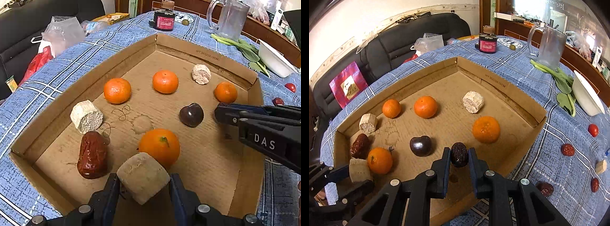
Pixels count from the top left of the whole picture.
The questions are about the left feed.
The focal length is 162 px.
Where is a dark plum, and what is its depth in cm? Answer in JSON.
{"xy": [191, 114], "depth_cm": 16.6}
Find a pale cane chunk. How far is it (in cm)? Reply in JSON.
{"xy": [142, 176], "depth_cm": 10.4}
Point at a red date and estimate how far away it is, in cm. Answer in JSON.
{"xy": [92, 155], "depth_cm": 12.4}
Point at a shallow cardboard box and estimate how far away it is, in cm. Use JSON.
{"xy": [82, 84], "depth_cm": 16.8}
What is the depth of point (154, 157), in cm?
12.8
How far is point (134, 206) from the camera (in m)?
0.127
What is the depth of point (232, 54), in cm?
32.7
